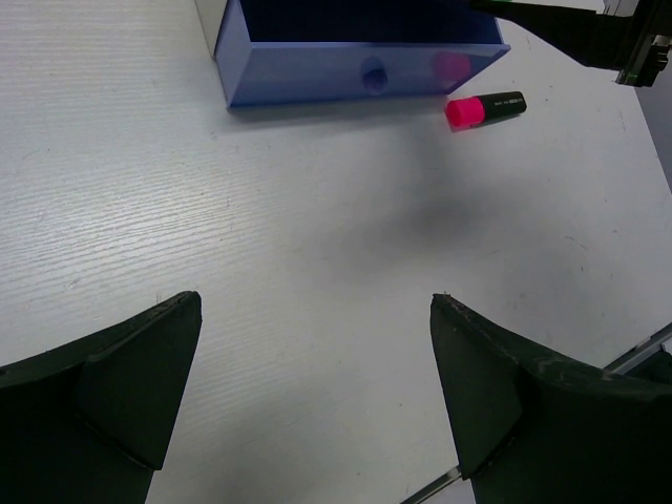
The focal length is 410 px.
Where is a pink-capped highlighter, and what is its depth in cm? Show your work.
Location: (483, 108)
Edges: (482, 95), (488, 122)
Apparent size = √((488 − 482)² + (122 − 95)²) = 28 px
True size ≈ 2.7 cm
Distance = focal length × true size ÷ apparent size = 410 × 2.7 ÷ 28 = 39.5 cm
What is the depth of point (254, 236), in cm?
30.0
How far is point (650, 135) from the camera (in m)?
0.550
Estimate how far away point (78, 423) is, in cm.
7.9
